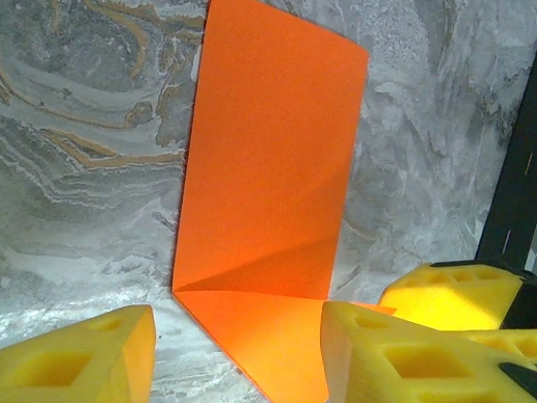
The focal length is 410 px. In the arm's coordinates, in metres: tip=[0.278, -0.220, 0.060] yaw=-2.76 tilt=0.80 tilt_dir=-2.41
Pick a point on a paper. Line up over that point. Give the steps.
Paper: at (266, 161)
Where the gripper would land: (129, 263)
Gap right in the image ≈ 0.061 m
Gap up in the image ≈ 0.025 m
Image right, in the arm's axes = (cos(yaw), sin(yaw)) = (cos(-2.76), sin(-2.76)) = (-0.928, -0.372)
Image up, in the arm's axes = (-sin(yaw), cos(yaw)) = (0.372, -0.928)
Move = gap right · image right + gap up · image up = 0.061 · (-0.928, -0.372) + 0.025 · (0.372, -0.928) = (-0.047, -0.046) m
Target = tip + move = (0.278, -0.220) + (-0.047, -0.046) = (0.231, -0.266) m
Length of the move = √((-0.047)² + (-0.046)²) = 0.066 m
Lined up before moving (within 0.02 m)? 0.066 ≥ 0.02, so no
